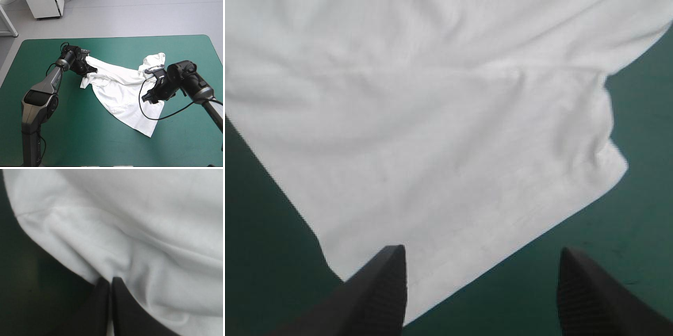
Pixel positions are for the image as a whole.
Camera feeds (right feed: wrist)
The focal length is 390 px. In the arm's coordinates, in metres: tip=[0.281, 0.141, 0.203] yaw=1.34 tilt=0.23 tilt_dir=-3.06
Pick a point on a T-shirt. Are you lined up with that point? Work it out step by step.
T-shirt: at (446, 119)
Going straight down, the gripper lands at: (493, 197)
Error right in the picture: about -0.029 m
Error up in the picture: about 0.047 m
Picture right, in the arm's axes = (cos(yaw), sin(yaw)) = (cos(1.34), sin(1.34)) = (0.229, 0.973)
Picture up, in the arm's axes = (-sin(yaw), cos(yaw)) = (-0.973, 0.229)
Move = error right * picture right + error up * picture up = -0.029 * (0.229, 0.973) + 0.047 * (-0.973, 0.229) = (-0.052, -0.017) m
Target = tip + move = (0.281, 0.141) + (-0.052, -0.017) = (0.229, 0.124) m
Length of the move = sqrt((-0.052)^2 + (-0.017)^2) = 0.055 m
Lined up (within 0.02 m)? 0.055 >= 0.02, so no
